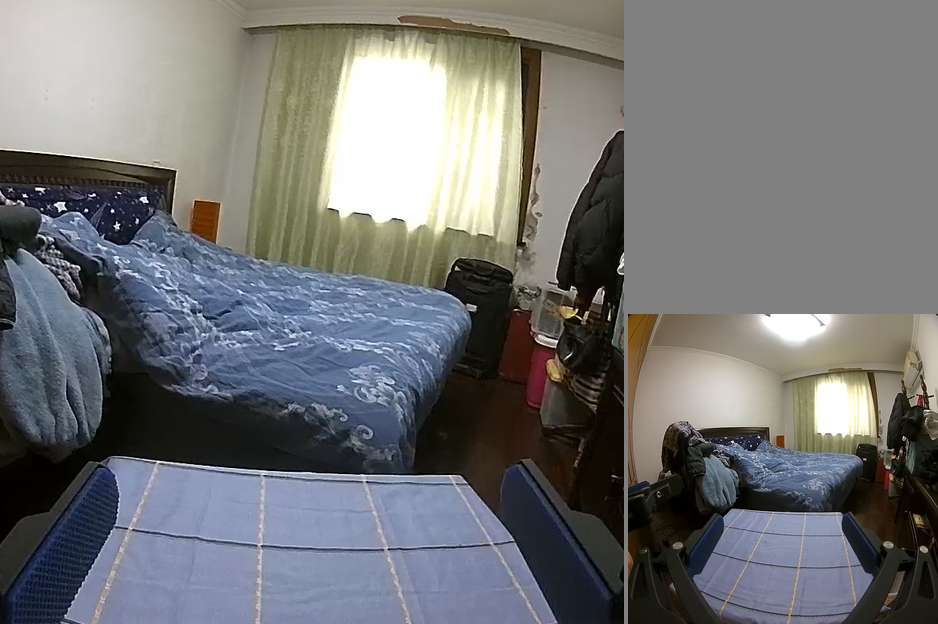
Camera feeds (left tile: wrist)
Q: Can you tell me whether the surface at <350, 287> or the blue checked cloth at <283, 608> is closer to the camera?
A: the blue checked cloth at <283, 608>
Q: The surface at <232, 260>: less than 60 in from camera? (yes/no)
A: no
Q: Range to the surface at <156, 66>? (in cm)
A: 275.2 cm
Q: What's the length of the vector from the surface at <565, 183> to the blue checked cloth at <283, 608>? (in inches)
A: 132.3 in
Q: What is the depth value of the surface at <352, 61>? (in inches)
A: 131.5 in
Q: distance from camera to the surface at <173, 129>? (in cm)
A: 307.3 cm
